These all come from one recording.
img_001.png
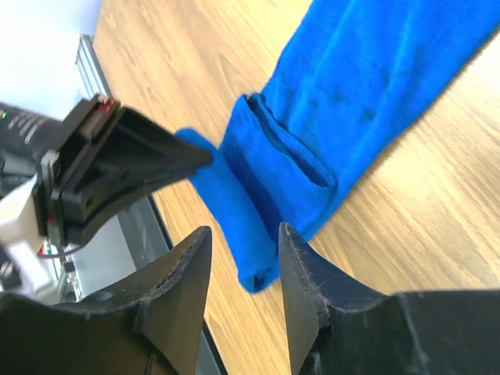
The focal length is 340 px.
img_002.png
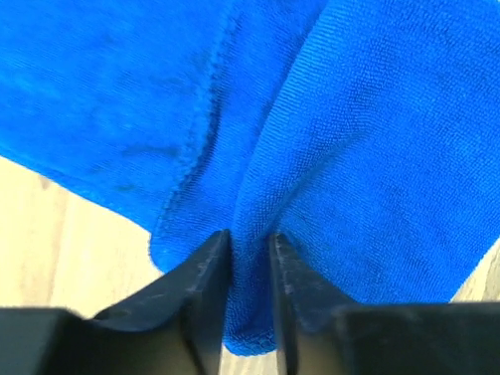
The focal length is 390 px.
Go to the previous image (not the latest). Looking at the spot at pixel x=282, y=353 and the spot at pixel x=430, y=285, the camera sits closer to the spot at pixel x=430, y=285.
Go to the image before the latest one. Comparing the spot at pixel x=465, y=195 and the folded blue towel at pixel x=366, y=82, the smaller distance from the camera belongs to the spot at pixel x=465, y=195.
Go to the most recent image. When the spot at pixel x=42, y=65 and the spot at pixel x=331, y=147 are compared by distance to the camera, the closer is the spot at pixel x=331, y=147.
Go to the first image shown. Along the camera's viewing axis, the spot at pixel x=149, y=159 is 10.2 inches out.
